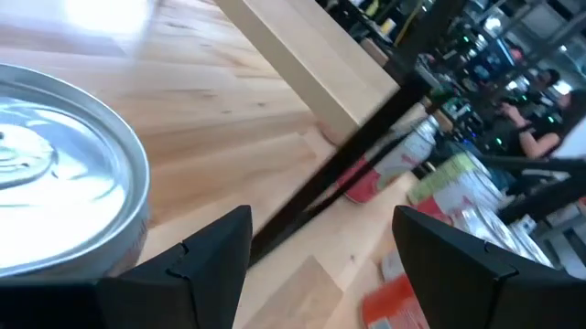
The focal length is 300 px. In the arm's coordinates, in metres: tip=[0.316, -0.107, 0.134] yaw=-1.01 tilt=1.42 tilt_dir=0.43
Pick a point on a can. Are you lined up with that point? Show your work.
Can: pixel (407, 155)
Going straight down, the gripper lands: below the picture
Offset right in the picture ≈ 0.155 m
Offset up in the picture ≈ 0.219 m
Picture right, in the arm's axes = (cos(yaw), sin(yaw)) = (cos(-1.01), sin(-1.01)) = (0.532, -0.847)
Picture up, in the arm's axes = (-sin(yaw), cos(yaw)) = (0.847, 0.532)
Move = offset right * picture right + offset up * picture up = 0.155 * (0.532, -0.847) + 0.219 * (0.847, 0.532) = (0.268, -0.015) m
Goal = tip + move = (0.316, -0.107) + (0.268, -0.015) = (0.584, -0.122) m
Length of the move = sqrt(0.268^2 + (-0.015)^2) = 0.268 m
Lined up (within 0.02 m)? 0.268 >= 0.02, so no
